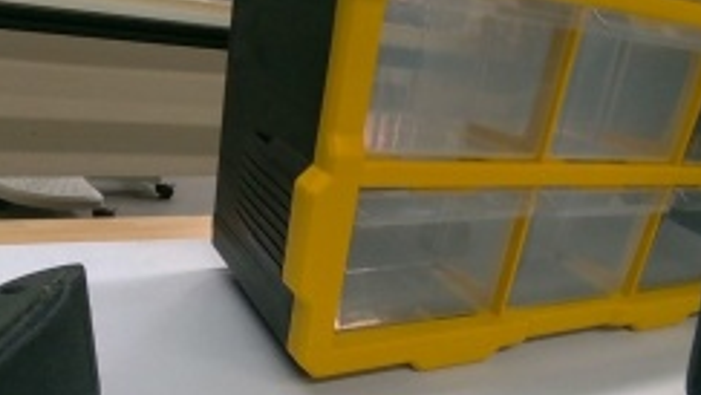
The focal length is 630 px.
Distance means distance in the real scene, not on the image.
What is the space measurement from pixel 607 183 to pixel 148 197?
195.4cm

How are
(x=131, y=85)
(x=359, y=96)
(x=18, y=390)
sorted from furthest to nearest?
(x=131, y=85)
(x=359, y=96)
(x=18, y=390)

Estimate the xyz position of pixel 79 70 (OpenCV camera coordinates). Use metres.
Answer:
(-0.591, -0.275, 1.363)

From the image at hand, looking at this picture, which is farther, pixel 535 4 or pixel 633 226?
pixel 633 226

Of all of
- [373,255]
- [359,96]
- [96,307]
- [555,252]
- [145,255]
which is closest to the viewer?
[359,96]

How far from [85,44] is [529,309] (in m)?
1.244

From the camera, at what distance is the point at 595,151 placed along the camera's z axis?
0.373 meters

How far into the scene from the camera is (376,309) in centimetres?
33.5

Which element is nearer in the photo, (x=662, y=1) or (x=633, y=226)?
(x=662, y=1)

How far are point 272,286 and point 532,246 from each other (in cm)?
16.0

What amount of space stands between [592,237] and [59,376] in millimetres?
383

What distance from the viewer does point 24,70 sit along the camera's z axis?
1310 mm

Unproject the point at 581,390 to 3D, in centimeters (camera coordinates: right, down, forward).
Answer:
(13.2, 11.1, 35.6)

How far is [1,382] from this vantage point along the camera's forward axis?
6.4 centimetres

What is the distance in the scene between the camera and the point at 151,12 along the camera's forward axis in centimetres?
132.8

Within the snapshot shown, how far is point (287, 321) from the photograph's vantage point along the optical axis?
1.029ft

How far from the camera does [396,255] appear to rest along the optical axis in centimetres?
33.2

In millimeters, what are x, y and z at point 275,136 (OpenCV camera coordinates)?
(-38, -30, 321)

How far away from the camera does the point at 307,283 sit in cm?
28.9

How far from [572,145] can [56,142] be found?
4.247ft

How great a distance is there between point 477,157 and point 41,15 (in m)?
0.891

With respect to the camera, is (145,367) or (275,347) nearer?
(145,367)

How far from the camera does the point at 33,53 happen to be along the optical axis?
1.308m
